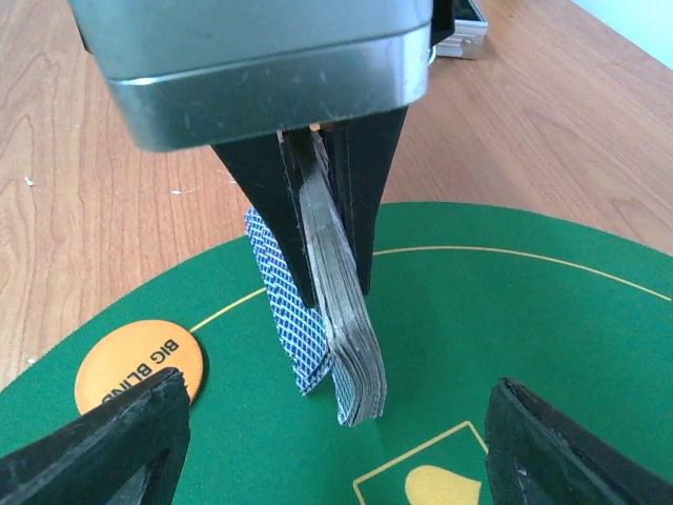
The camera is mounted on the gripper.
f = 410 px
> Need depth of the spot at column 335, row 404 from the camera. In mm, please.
170 mm
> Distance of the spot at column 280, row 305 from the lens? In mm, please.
175 mm
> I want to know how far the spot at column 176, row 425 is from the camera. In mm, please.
89 mm
